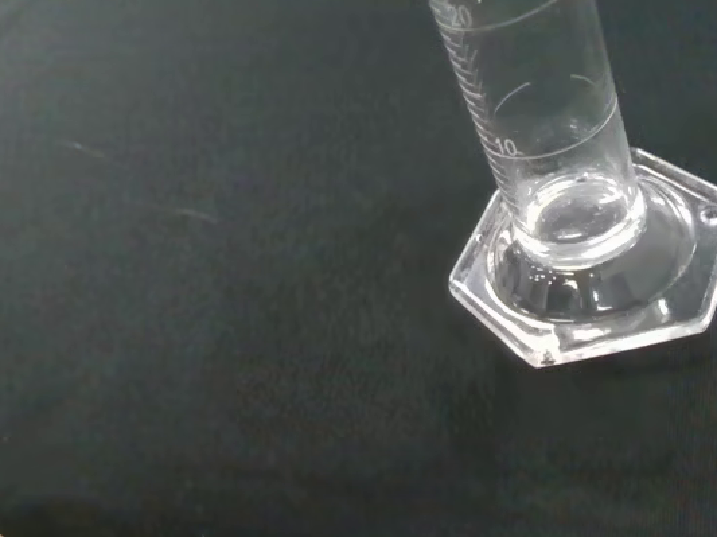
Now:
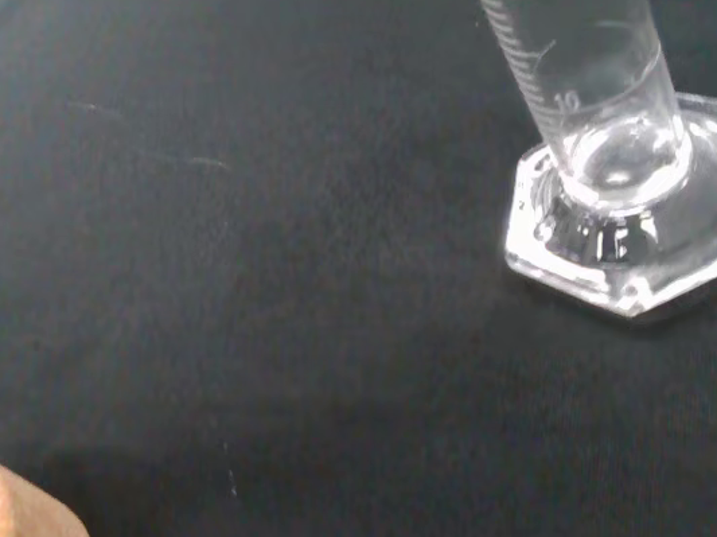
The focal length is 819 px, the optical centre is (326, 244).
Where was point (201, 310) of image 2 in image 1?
[180, 365]
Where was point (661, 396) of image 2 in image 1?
[627, 488]
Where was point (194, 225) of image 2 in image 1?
[177, 277]
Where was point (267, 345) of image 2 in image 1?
[245, 406]
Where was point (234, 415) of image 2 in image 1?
[210, 476]
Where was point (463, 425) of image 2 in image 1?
[437, 504]
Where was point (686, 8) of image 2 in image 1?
[662, 106]
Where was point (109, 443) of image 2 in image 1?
[82, 497]
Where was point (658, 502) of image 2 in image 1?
out of view
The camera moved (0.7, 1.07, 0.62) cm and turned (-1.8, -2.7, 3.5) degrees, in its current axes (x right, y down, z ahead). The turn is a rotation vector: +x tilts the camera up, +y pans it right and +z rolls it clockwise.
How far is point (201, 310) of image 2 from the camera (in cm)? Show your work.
Match in image 1: (180, 365)
Lens distortion: small
Without the rotation = (180, 365) rotated by (1.8, 2.7, -3.5) degrees = (227, 345)
Parallax in y = 345 - 310 = 35 px
Pixels from centre = 345 - 244 = 101 px
Depth = (focal length · move down - pixels from centre · move ahead) / parallax = (819 · 1.07 - 101 · 0.62) / 35 = (876.33 - 62.62) / 35 = 813.71 / 35 = 23.2 cm
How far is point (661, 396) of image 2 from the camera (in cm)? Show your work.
Match in image 1: (627, 488)
Lens distortion: small
Without the rotation = (627, 488) rotated by (1.8, 2.7, -3.5) degrees = (683, 444)
Parallax in y = 444 - 396 = 48 px
Pixels from centre = 444 - 244 = 200 px
Depth = (focal length · move down - pixels from centre · move ahead) / parallax = (819 · 1.07 - 200 · 0.62) / 48 = (876.33 - 124) / 48 = 752.33 / 48 = 15.7 cm
